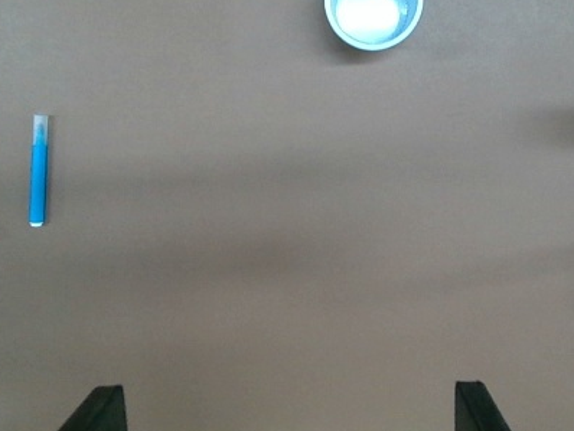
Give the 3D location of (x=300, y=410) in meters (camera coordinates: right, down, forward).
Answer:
(0.018, 0.244, 0.711)

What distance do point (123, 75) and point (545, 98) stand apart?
1.533 feet

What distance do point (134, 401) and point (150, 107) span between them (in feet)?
1.224

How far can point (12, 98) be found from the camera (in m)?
0.649

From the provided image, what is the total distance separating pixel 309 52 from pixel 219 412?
18.02 inches

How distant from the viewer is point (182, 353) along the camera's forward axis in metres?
0.709

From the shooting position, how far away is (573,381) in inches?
26.12

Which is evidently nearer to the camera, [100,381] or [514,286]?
[514,286]

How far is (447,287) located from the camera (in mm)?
650

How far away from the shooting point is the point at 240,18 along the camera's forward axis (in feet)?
1.966

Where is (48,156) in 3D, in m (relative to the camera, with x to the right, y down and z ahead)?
(-0.275, -0.069, 0.661)

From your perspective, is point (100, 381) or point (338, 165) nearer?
point (338, 165)

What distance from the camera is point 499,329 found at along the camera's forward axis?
65.7 centimetres

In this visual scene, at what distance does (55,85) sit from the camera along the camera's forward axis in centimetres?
63.9

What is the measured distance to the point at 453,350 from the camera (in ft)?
2.197

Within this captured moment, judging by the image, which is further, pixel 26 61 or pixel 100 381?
pixel 100 381

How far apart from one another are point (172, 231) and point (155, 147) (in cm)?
10.0

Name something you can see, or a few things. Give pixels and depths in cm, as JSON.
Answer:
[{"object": "blue cup", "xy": [374, 0], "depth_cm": 57.1}]
